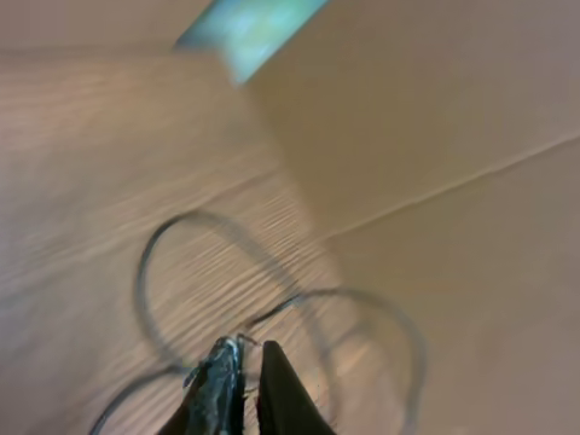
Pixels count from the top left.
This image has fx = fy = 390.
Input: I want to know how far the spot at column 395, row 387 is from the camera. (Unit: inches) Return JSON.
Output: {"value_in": 19.7}
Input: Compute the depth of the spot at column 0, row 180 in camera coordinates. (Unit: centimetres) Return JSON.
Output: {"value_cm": 26.4}
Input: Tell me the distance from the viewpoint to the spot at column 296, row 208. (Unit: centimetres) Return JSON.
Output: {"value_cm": 47.6}
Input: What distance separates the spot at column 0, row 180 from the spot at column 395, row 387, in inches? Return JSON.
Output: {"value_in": 18.8}
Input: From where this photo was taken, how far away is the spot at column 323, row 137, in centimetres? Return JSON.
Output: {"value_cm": 43.4}
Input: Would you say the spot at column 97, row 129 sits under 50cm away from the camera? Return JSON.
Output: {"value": true}
